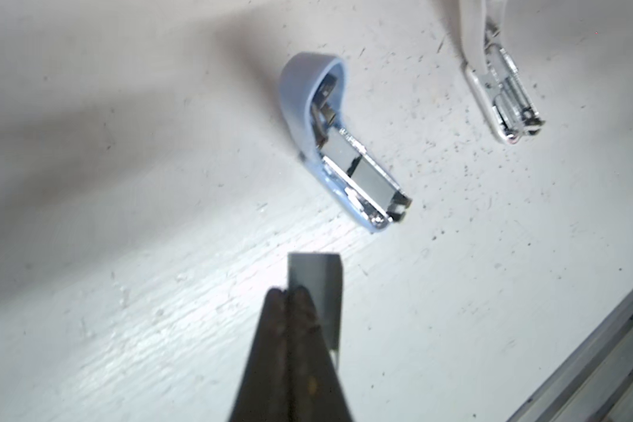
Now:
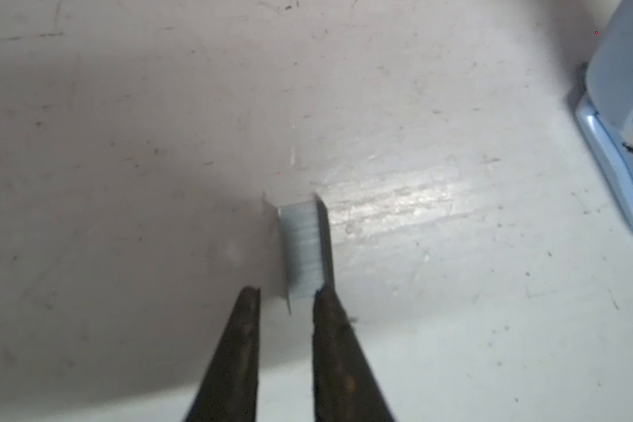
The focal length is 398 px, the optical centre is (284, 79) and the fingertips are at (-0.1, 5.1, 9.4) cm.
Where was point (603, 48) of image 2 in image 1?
[292, 129]
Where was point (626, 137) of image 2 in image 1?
[328, 170]
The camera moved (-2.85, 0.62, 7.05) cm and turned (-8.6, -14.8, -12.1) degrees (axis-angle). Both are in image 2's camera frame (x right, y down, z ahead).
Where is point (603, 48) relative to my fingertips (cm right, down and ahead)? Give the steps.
In image 1: (292, 129)
Lens distortion: small
Without the rotation = (292, 129) rotated by (8.6, 14.8, 12.1) degrees = (392, 82)
Shift in x = 392 - 603 = -211 px
Pixels from centre = 392 - 284 = 108 px
Depth = (focal length × move right - pixels from centre × move ahead) / shift = (398 × (-2.85) - 108 × 7.05) / (-211) = (-1134.3 - 761.4) / (-211) = -1895.7 / (-211) = 9.0 cm
Right of the camera = (x - centre x) × depth / focal length = (603 - 284) × 9.0 / 398 = 7.2 cm
Down from the camera = (y - centre y) × depth / focal length = (48 - 79) × 9.0 / 398 = -0.7 cm
Offset = (right, down, depth) - fingertips = (7.2, -0.7, 9.0) - (-0.1, 5.1, 9.4) = (7.3, -5.8, -0.4) cm
Between the fingers? no
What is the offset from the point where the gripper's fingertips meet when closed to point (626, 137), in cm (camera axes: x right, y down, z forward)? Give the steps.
In image 1: (328, 170)
Lens distortion: small
Without the rotation = (328, 170) rotated by (8.6, 14.8, 12.1) degrees = (419, 131)
Shift in x = 419 - 626 = -207 px
Pixels from centre = 419 - 284 = 135 px
Depth = (focal length × move right - pixels from centre × move ahead) / shift = (398 × (-2.85) - 135 × 7.05) / (-207) = (-1134.3 - 951.75) / (-207) = -2086.05 / (-207) = 10.1 cm
Right of the camera = (x - centre x) × depth / focal length = (626 - 284) × 10.1 / 398 = 8.7 cm
Down from the camera = (y - centre y) × depth / focal length = (137 - 79) × 10.1 / 398 = 1.5 cm
Offset = (right, down, depth) - fingertips = (8.7, 1.5, 10.1) - (-0.1, 5.1, 9.4) = (8.8, -3.6, 0.7) cm
Between the fingers? no
